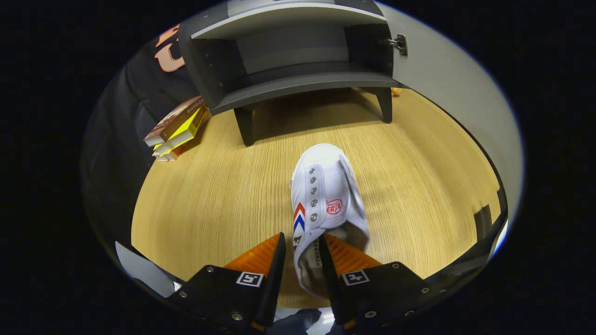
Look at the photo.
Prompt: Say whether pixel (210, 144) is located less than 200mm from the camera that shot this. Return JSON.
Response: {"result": false}

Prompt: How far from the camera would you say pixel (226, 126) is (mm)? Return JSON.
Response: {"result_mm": 394}

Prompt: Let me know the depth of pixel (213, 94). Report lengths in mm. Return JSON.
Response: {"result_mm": 199}

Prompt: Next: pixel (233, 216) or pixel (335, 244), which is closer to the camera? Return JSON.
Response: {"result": "pixel (335, 244)"}

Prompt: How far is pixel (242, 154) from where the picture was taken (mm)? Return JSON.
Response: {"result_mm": 306}

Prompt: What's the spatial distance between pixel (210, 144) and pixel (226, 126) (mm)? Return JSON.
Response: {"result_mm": 84}

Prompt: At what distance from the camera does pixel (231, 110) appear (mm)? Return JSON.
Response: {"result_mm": 474}

